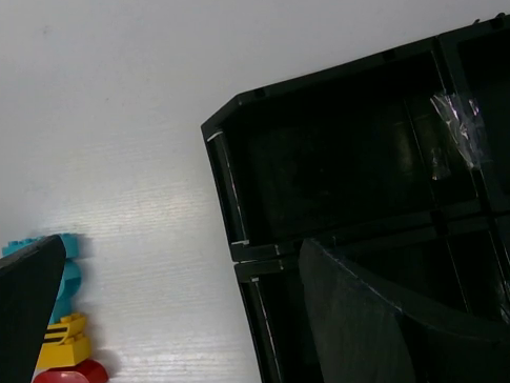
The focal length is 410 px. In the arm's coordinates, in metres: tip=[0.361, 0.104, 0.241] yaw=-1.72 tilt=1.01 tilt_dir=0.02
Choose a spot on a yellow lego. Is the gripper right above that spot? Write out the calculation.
Yellow lego: at (65, 348)
Spot straight below the gripper: (251, 246)
Offset right in the image ≈ -0.172 m
Offset up in the image ≈ -0.092 m
Image right, in the arm's axes = (cos(yaw), sin(yaw)) = (cos(-1.72), sin(-1.72)) = (-0.149, -0.989)
Image up, in the arm's axes = (-sin(yaw), cos(yaw)) = (0.989, -0.149)
Move = offset right · image right + offset up · image up = -0.172 · (-0.149, -0.989) + (-0.092) · (0.989, -0.149) = (-0.065, 0.184) m
Target = tip + move = (0.361, 0.104) + (-0.065, 0.184) = (0.296, 0.288) m
Distance to move = √((-0.065)² + 0.184²) = 0.195 m
Lined up (within 0.02 m)? 0.195 ≥ 0.02, so no
